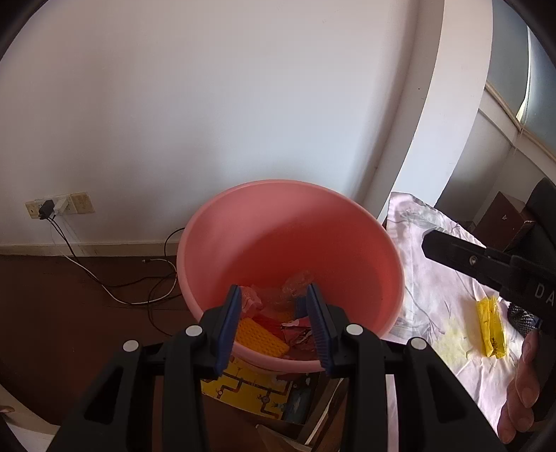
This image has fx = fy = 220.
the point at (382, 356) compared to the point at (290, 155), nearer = point at (382, 356)
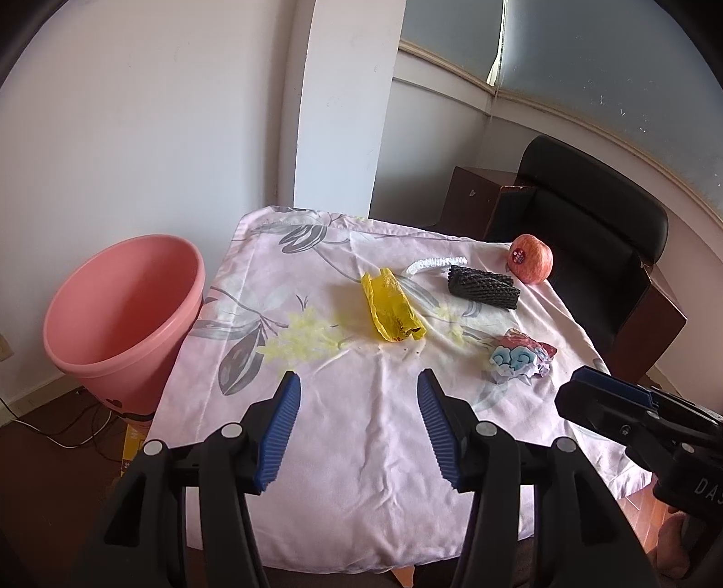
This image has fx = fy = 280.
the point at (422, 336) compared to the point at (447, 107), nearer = point at (422, 336)
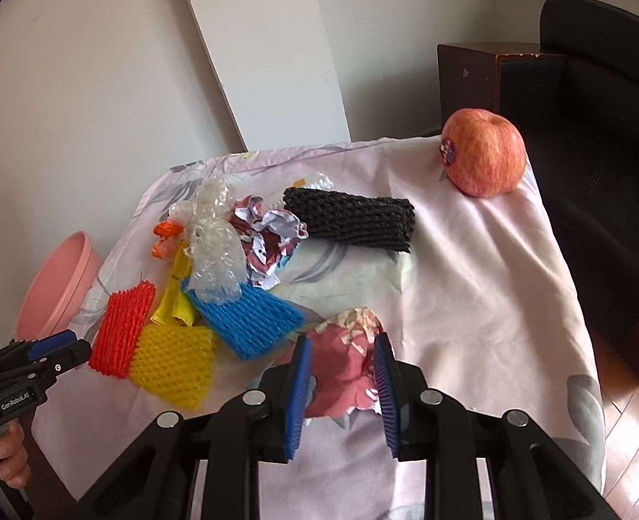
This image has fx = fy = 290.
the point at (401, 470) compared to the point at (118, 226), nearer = point at (401, 470)
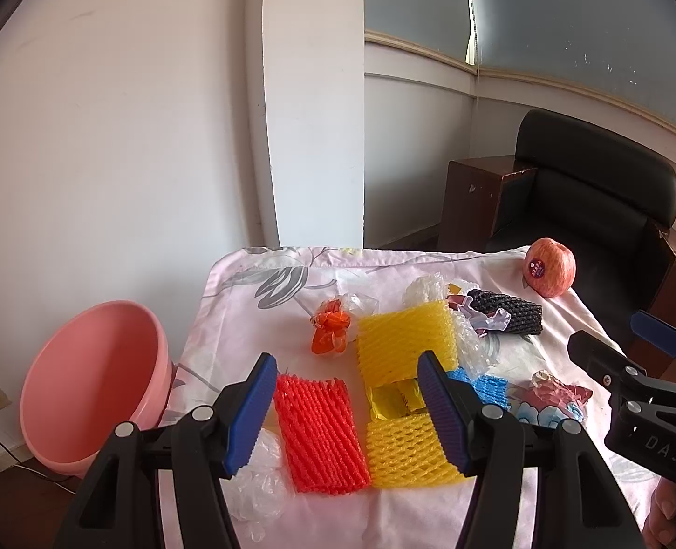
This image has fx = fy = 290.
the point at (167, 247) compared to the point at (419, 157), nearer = point at (167, 247)
